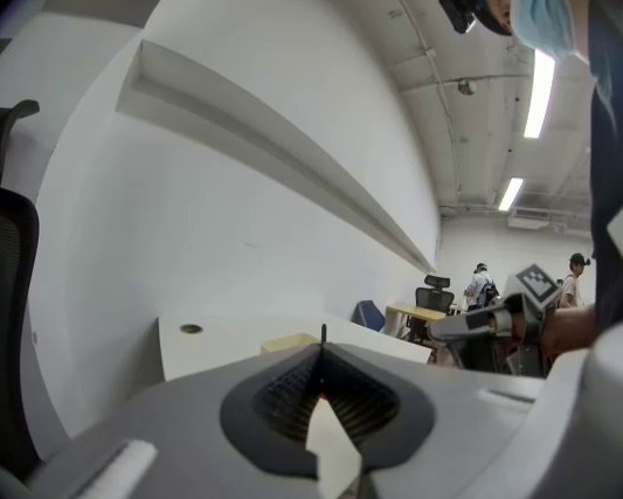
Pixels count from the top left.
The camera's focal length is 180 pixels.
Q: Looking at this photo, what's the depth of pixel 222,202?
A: Looks like 557 mm.
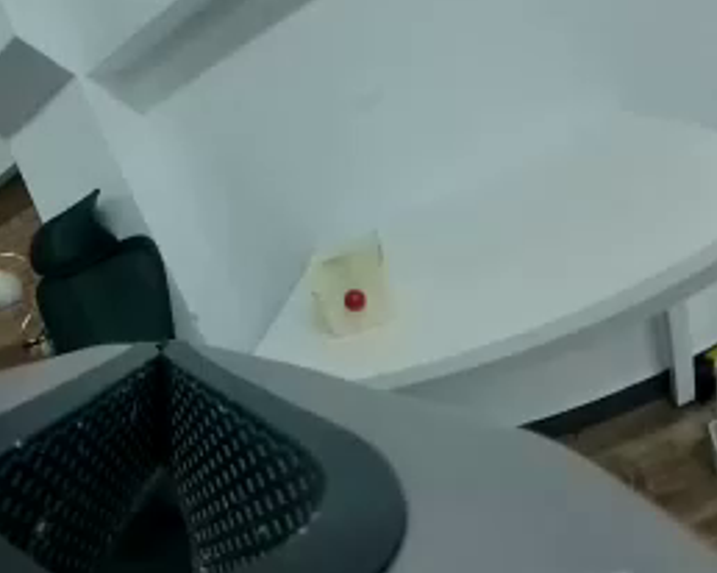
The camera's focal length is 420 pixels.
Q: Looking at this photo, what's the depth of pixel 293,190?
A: Looks like 1055 mm.
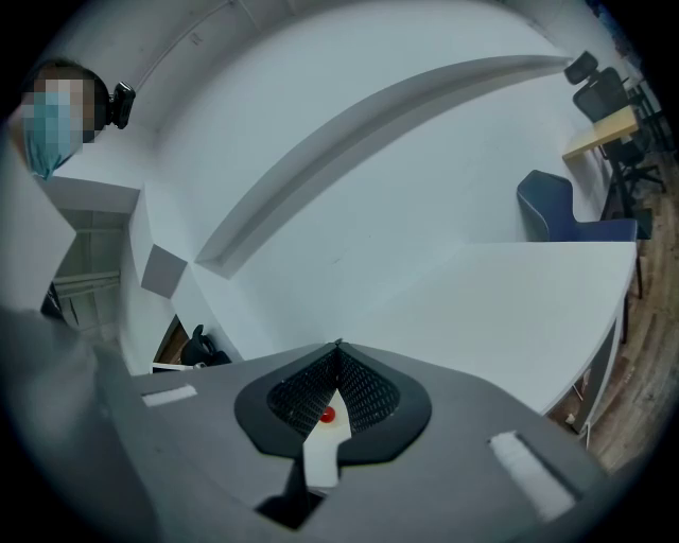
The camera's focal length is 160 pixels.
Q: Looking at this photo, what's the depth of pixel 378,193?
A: Looks like 631 mm.
